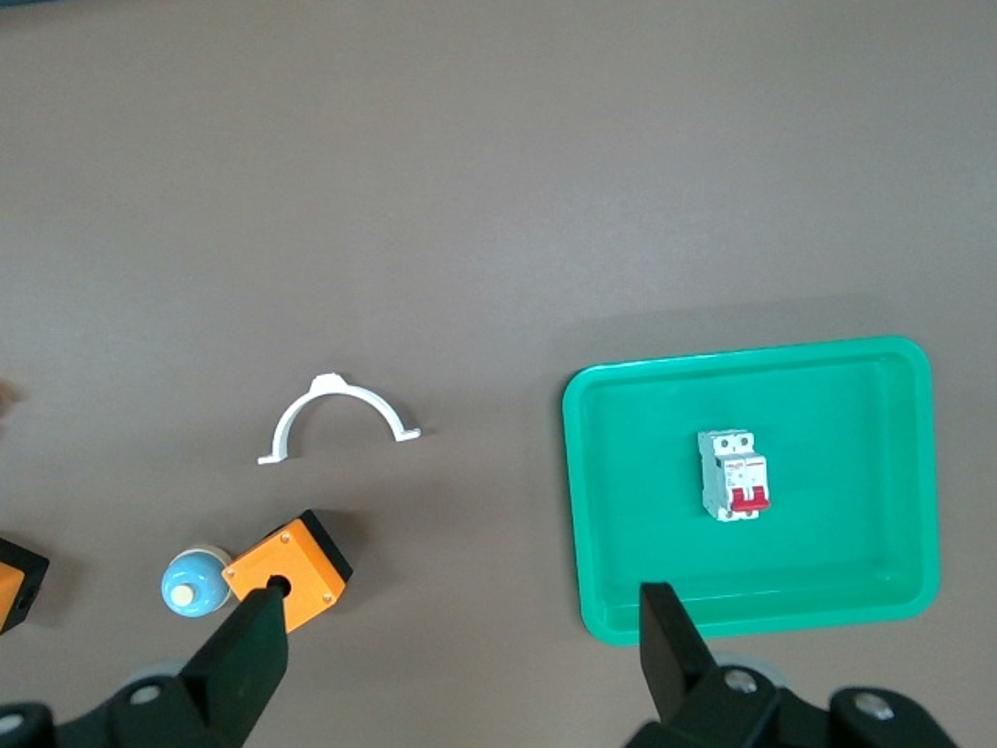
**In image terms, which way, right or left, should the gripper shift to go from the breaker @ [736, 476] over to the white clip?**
Left.

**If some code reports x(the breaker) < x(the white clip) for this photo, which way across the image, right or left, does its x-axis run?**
Left.

